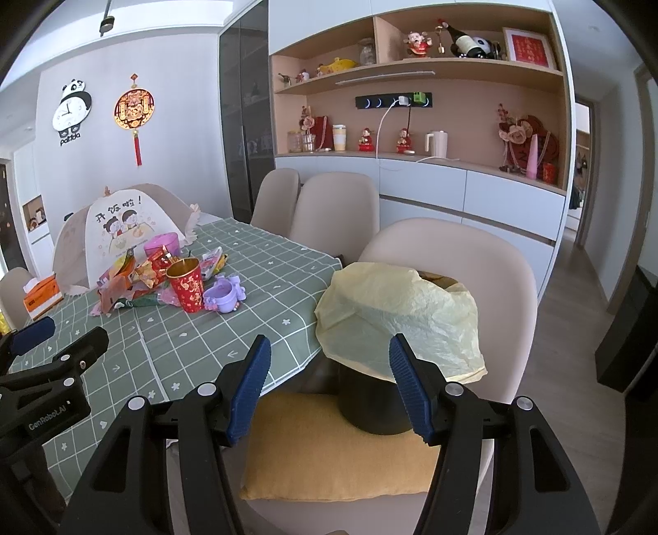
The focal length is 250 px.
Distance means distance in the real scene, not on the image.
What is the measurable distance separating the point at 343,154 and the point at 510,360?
1.22 metres

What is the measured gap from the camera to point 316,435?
0.42m

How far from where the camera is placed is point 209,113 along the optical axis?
1816 mm

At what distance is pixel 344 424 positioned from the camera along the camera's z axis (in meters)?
0.43

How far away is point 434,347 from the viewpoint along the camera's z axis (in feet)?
1.00

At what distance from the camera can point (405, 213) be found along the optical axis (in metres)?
1.11

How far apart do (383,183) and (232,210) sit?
1.77 meters

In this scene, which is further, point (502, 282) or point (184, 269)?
point (184, 269)

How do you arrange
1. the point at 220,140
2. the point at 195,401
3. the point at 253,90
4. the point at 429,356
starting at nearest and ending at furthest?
the point at 195,401 → the point at 429,356 → the point at 253,90 → the point at 220,140

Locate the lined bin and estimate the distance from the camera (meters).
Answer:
(394, 325), 0.312 meters

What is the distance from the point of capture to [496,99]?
782mm

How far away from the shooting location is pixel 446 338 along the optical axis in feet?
1.00

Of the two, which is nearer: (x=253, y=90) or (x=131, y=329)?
(x=131, y=329)

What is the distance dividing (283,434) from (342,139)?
1577 millimetres

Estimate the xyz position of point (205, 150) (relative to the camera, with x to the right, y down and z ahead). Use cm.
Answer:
(-115.4, -117.2, 195.1)

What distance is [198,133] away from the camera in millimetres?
1822

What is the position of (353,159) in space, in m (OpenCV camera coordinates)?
(0.120, -0.590, 1.185)

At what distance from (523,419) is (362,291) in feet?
0.95
